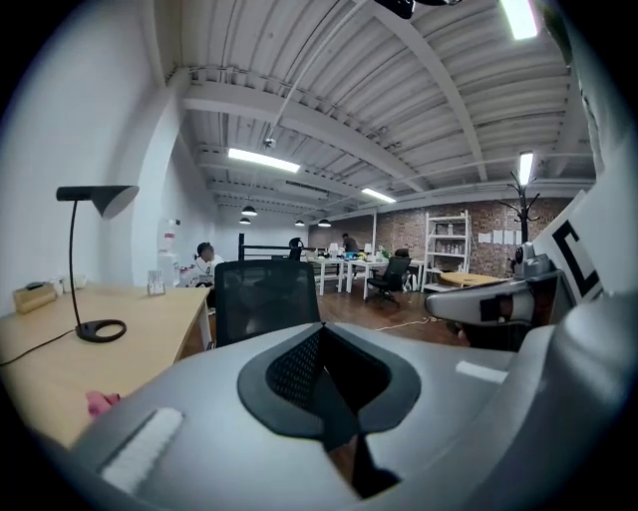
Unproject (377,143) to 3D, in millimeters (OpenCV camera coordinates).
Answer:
(1052, -1978, 2330)

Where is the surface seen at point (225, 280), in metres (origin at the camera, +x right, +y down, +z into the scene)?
(-0.418, 0.134, 0.599)

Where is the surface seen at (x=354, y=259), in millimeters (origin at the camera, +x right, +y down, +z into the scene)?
(788, 213, 3403)

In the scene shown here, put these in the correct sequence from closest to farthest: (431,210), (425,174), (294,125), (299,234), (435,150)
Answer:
(294,125)
(435,150)
(425,174)
(431,210)
(299,234)

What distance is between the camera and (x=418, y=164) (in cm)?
274.3

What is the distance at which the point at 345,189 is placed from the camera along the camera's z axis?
446.4 centimetres

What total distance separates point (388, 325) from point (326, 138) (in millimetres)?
2826

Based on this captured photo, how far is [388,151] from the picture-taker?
8.194 feet

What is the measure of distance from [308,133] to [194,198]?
299.6 centimetres

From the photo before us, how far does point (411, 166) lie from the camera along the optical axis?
2.886 meters

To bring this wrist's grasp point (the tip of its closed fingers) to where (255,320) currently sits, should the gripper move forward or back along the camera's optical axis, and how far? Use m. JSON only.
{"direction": "forward", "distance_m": 0.495}

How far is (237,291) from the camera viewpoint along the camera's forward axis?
60.9 cm

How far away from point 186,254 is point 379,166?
4.372 metres

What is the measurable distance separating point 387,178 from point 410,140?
1.608m

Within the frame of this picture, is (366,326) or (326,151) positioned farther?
(326,151)

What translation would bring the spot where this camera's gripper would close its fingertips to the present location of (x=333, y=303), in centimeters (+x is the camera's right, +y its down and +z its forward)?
(23.7, 92.2, 255.3)

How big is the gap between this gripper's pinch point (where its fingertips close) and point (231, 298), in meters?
0.636

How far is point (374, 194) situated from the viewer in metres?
3.541

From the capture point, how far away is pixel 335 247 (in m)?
3.489

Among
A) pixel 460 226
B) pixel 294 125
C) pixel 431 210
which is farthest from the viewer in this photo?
pixel 431 210

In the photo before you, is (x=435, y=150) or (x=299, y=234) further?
(x=299, y=234)

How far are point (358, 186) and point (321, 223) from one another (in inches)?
66.58

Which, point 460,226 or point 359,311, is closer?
point 359,311

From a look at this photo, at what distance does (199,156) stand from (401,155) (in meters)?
4.250

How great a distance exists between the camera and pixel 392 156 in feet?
8.403

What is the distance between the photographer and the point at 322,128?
68.26 inches

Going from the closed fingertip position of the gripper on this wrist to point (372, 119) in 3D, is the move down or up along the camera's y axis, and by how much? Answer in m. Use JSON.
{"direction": "up", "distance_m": 2.023}
